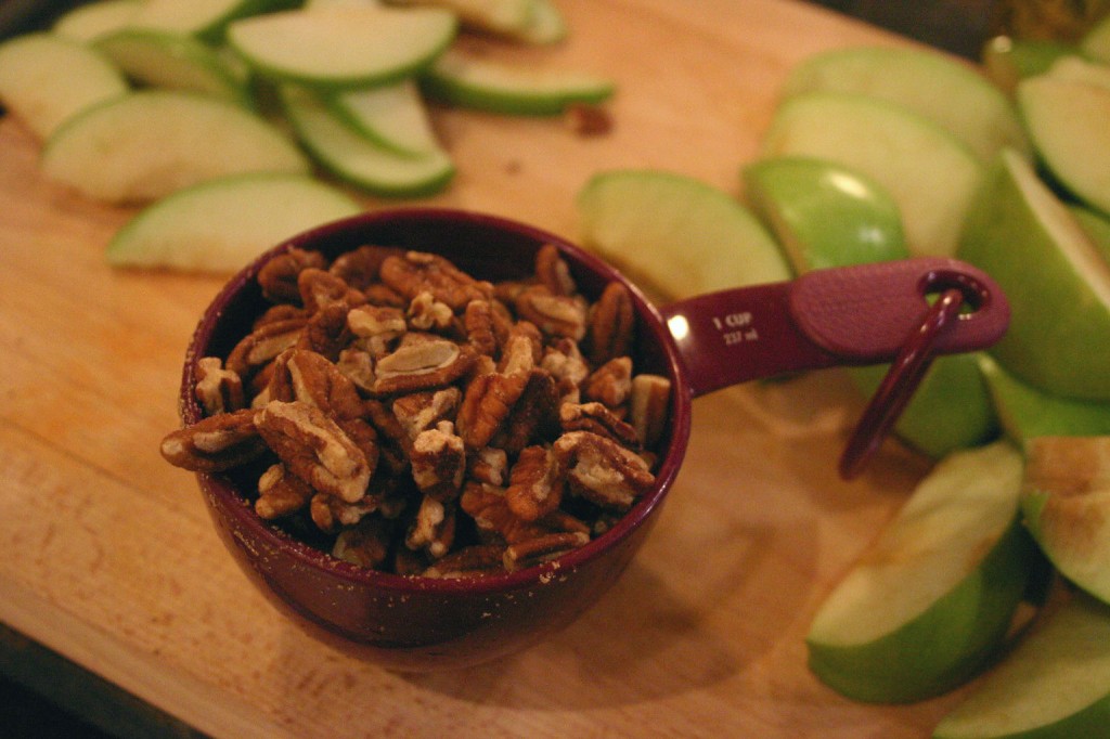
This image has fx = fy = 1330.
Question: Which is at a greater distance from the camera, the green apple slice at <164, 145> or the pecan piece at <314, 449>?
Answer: The green apple slice

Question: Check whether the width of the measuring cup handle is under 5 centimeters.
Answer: Yes

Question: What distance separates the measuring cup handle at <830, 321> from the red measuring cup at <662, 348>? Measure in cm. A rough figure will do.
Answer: 3 centimeters

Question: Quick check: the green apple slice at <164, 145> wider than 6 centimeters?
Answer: No

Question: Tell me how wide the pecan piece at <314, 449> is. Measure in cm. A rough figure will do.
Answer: 1 centimeter

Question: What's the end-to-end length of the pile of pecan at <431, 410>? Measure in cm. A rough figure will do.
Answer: 8 centimeters

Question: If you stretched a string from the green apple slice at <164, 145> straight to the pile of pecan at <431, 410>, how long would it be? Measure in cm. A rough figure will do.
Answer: 14 centimeters

